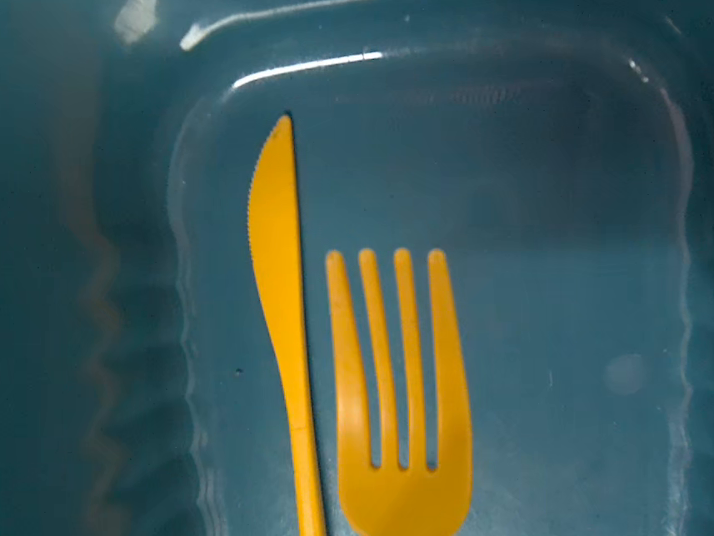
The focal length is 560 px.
Does the fork at (405, 505) lie beyond 1 inch of the camera? True or false?
True.

What distance separates the fork at (405, 505) from the dark blue tub at (4, 256)? Answer in inches. Write numbers in words.
Three inches.

Can you tell how far the dark blue tub at (4, 256) is from the camera? Answer in inches. Write numbers in words.
Five inches.

How far is the point at (586, 381) from where the picture was taken? Answer in inches. Write numbers in words.
Six inches.

